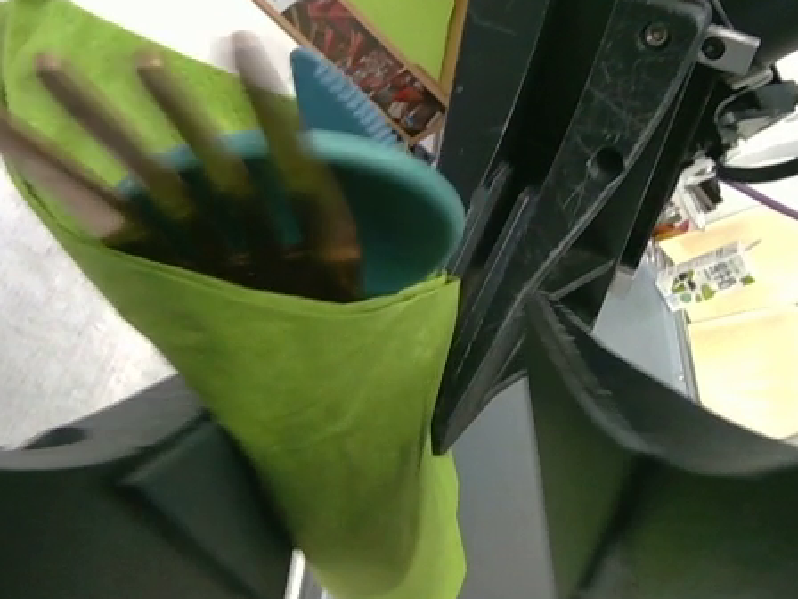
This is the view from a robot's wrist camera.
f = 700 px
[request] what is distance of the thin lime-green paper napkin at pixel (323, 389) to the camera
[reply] 84 mm
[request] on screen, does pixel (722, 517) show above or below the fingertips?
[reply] below
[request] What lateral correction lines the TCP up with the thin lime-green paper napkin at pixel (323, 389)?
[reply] left by 10 mm
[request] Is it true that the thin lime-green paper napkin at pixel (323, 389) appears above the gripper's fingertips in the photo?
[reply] no
